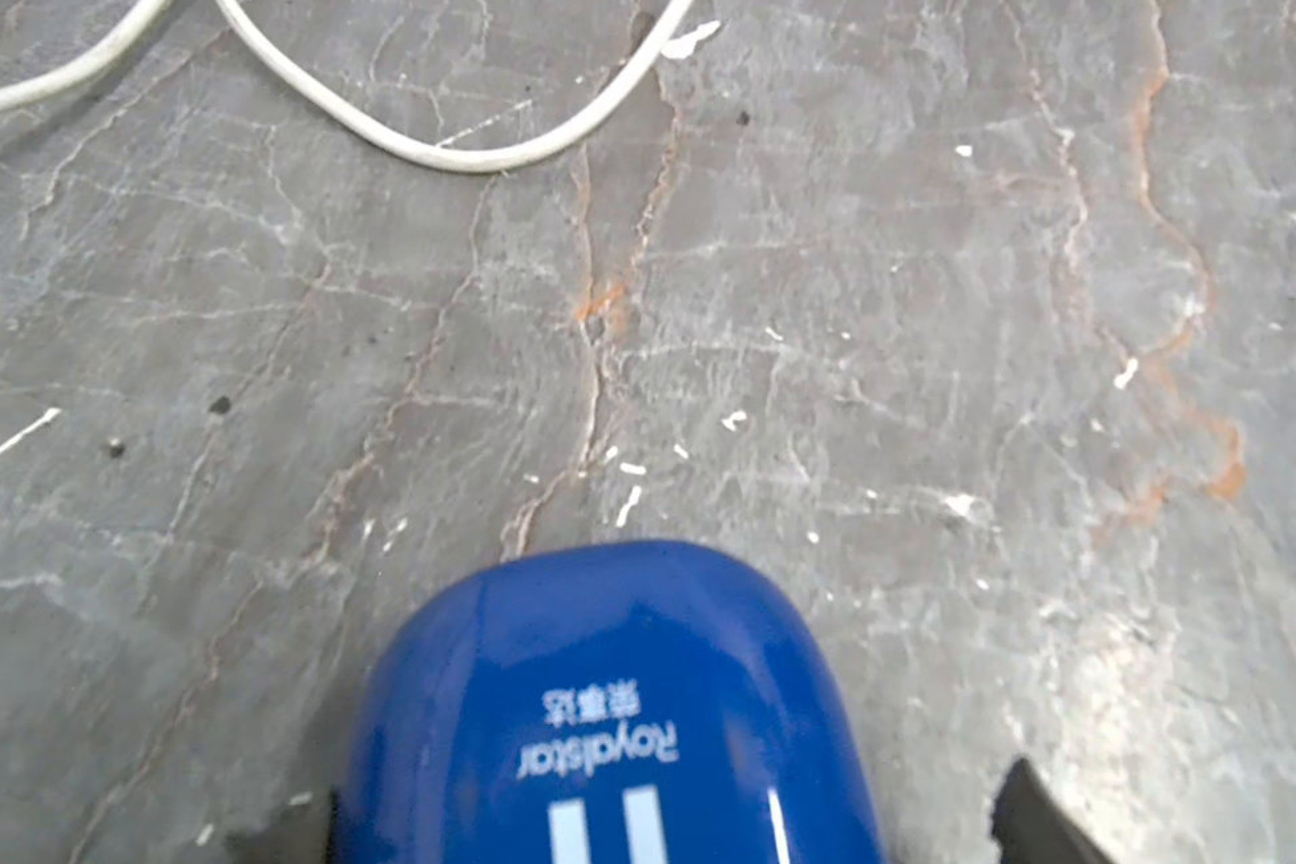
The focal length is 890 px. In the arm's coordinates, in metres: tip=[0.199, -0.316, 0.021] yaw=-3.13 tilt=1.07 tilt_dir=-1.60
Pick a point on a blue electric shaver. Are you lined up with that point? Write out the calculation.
Blue electric shaver: at (609, 854)
Going straight down, the gripper lands at: (664, 839)
Error right in the picture ~ -0.006 m
Error up in the picture ~ -0.004 m
Picture right, in the arm's axes = (cos(yaw), sin(yaw)) = (cos(-3.13), sin(-3.13)) = (-1.000, -0.012)
Picture up, in the arm's axes = (-sin(yaw), cos(yaw)) = (0.012, -1.000)
Move = error right * picture right + error up * picture up = -0.006 * (-1.000, -0.012) + (-0.004) * (0.012, -1.000) = (0.006, 0.004) m
New position = tip + move = (0.199, -0.316) + (0.006, 0.004) = (0.205, -0.312) m
Distance to move = sqrt(0.006**2 + 0.004**2) = 0.007 m
Lined up (within 0.02 m)? 0.007 < 0.02, so yes
